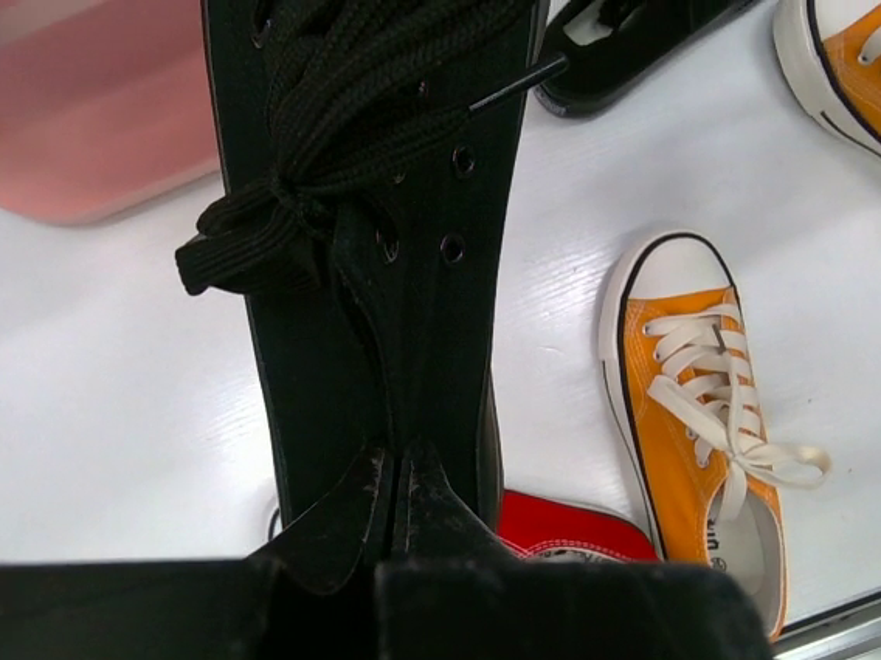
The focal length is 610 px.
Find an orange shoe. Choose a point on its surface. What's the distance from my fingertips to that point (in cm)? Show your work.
Where the fingertips would meet: pixel (402, 446), depth ≈ 14.9 cm
Orange shoe: pixel (672, 336), depth ≈ 36.0 cm
Ahead = object depth - fingertip depth = 36.0 - 14.9 = 21.1 cm
Right of the fingertips ≈ 15.2 cm
Down from the fingertips ≈ -4.2 cm
Straight-line distance = √(ahead² + right² + down²) = √(21.1² + 15.2² + (-4.2)²) = 26.3 cm
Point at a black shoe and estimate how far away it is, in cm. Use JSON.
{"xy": [633, 31], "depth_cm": 36.5}
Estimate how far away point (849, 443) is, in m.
0.402
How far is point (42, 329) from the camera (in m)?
0.433
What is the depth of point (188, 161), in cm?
40.6
